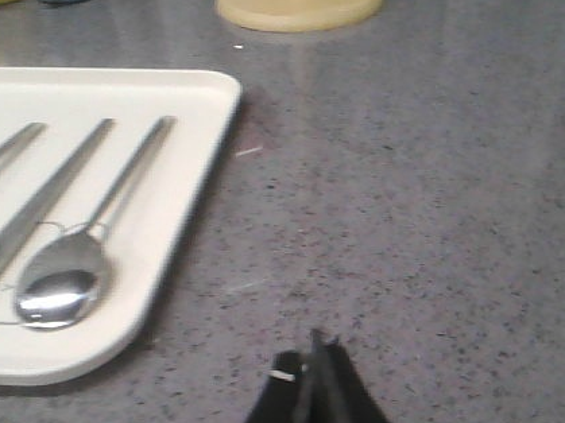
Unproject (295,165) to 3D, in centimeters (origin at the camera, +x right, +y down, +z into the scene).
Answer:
(0.8, -2.6, 37.3)

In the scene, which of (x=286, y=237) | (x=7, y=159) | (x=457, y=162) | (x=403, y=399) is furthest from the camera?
(x=7, y=159)

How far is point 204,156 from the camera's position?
0.381 metres

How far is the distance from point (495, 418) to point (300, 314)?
0.283 ft

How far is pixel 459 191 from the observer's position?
34.1 centimetres

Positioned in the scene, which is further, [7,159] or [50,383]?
[7,159]

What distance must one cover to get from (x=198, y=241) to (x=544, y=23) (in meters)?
0.366

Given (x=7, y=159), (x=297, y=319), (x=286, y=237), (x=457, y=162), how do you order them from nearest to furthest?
(x=297, y=319), (x=286, y=237), (x=457, y=162), (x=7, y=159)

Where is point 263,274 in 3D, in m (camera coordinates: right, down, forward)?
(-0.008, 0.028, 0.296)

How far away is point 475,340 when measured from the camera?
0.841ft

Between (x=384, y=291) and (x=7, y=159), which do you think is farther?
(x=7, y=159)

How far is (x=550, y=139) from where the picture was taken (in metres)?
0.379

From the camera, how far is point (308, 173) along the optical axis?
0.364 m

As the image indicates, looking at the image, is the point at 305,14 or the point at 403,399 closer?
the point at 403,399

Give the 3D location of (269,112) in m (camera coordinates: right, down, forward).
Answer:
(-0.009, -0.064, 0.429)

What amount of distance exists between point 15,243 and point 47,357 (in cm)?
8.1

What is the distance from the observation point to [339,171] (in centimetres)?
36.4

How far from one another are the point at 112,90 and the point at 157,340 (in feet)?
0.799

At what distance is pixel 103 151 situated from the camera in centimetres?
39.3

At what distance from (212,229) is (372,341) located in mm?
105

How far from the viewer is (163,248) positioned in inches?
11.58

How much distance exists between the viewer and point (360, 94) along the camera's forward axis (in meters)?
0.443

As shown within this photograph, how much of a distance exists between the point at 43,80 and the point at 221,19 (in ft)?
0.570
